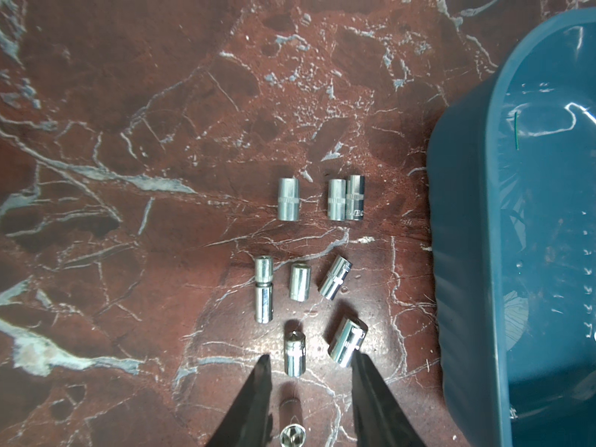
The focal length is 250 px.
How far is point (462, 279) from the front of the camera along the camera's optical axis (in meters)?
0.13

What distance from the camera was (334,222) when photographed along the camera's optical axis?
0.530ft

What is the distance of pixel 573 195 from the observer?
0.17 m

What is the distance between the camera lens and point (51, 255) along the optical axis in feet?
0.49

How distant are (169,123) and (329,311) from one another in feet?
0.48

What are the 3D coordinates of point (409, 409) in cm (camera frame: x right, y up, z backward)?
(8.1, -12.6, -17.7)

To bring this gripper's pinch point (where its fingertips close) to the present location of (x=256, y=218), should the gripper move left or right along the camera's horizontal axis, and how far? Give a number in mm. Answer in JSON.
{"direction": "left", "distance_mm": 31}

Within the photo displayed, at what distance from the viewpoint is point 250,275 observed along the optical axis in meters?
0.16

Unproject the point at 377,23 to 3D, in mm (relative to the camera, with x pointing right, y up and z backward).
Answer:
(50, 118, -154)

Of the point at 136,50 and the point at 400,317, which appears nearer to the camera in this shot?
the point at 136,50

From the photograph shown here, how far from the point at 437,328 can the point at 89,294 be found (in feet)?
0.74

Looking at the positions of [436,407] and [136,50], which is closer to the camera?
[136,50]

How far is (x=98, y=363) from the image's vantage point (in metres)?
0.15

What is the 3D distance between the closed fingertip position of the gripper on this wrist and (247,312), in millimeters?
76

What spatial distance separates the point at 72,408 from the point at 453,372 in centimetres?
23.0

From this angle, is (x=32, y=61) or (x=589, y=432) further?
(x=589, y=432)

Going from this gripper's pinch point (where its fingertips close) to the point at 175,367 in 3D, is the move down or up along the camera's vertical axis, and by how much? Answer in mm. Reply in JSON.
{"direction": "down", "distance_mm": 33}

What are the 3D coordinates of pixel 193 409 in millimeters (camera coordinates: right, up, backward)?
(-65, -110, -163)

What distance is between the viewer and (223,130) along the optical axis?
15.2 cm

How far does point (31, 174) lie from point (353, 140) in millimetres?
182

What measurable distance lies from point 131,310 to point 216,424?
0.285 ft

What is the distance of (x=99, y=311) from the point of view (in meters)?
0.15

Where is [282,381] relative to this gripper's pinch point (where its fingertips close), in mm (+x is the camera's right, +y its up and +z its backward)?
(-16, -47, -71)

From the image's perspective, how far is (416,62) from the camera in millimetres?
158
